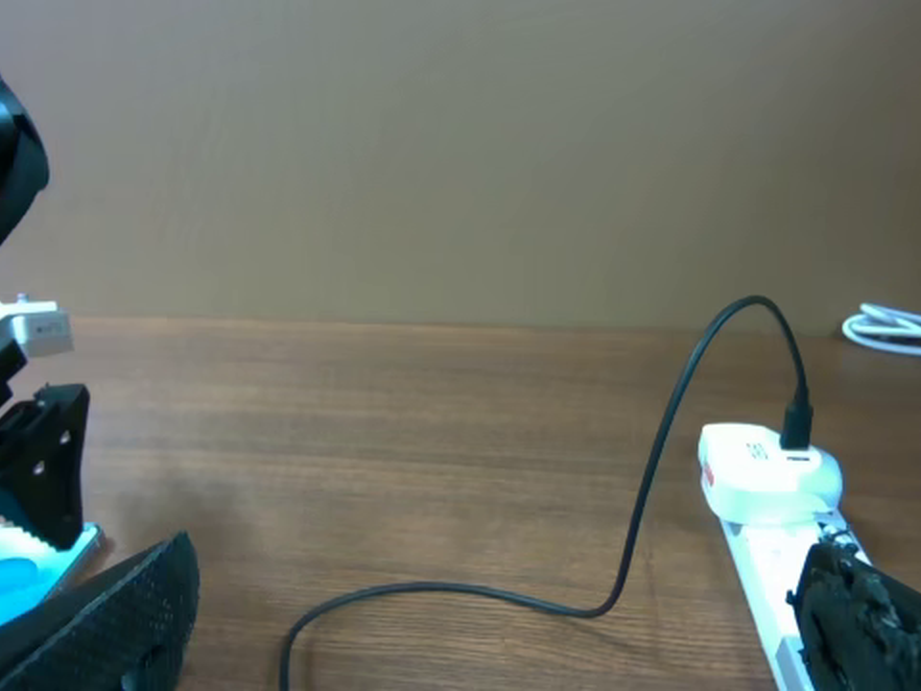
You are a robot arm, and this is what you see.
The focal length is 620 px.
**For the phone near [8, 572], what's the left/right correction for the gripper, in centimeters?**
Left: 26.1 cm

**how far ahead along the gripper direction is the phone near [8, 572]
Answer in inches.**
6.8 in

